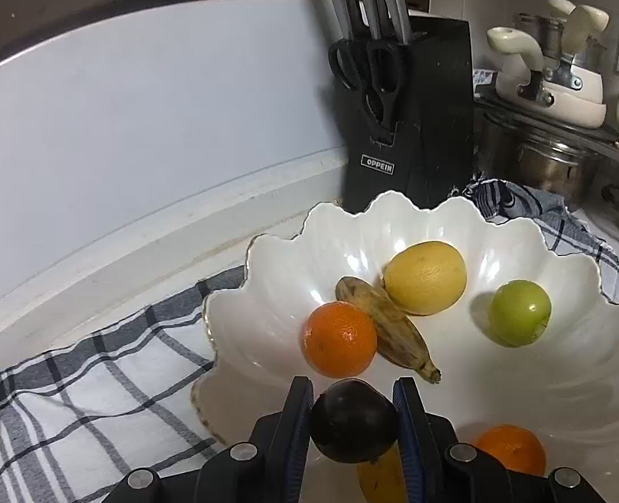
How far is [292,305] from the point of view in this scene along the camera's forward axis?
0.25 meters

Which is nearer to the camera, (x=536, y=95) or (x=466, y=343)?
(x=466, y=343)

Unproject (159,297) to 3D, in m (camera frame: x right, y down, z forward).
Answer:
(-0.136, 0.038, 0.294)

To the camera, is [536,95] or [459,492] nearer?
[459,492]

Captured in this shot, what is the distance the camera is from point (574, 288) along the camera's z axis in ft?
0.71

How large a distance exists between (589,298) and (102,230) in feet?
1.35

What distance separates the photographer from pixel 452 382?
208 millimetres

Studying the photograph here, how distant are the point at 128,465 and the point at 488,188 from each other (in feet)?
1.46

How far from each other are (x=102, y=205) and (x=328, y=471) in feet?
0.91

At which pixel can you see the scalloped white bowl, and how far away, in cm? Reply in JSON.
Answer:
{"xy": [555, 264], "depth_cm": 23.3}

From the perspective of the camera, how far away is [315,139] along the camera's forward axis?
15.59 inches

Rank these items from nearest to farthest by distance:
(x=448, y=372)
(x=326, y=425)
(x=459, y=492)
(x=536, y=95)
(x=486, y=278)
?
(x=459, y=492) → (x=326, y=425) → (x=448, y=372) → (x=486, y=278) → (x=536, y=95)

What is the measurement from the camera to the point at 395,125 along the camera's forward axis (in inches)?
12.66

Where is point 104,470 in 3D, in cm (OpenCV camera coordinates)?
(-14.2, 13.5, 16.9)

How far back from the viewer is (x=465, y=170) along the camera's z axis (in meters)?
0.40

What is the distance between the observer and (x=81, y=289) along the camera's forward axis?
0.889ft

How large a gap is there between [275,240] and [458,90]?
24.6 cm

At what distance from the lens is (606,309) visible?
0.609 feet

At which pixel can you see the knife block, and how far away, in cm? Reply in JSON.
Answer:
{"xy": [415, 110], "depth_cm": 29.6}
